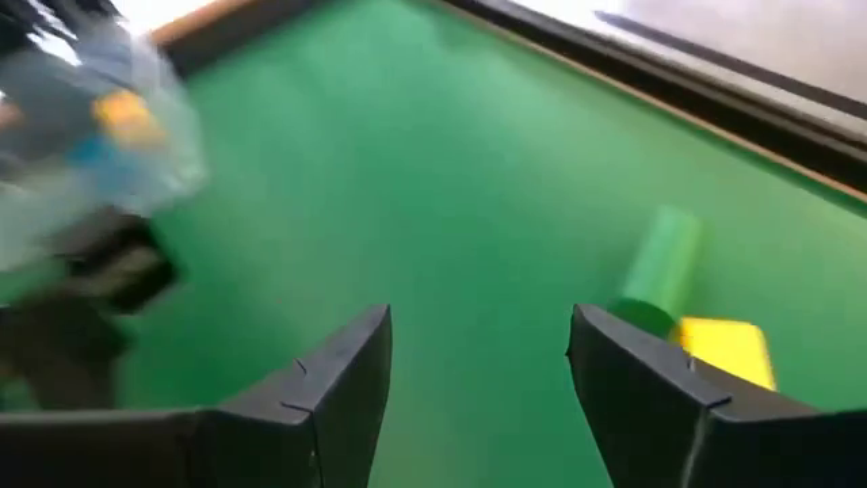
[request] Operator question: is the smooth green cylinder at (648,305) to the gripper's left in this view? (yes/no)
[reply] No.
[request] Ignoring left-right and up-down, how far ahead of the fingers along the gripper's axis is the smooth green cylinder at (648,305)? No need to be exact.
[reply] ~9 centimetres.
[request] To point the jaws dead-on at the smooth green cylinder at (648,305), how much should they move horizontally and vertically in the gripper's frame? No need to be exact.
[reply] Right by 9 centimetres, down by 4 centimetres.
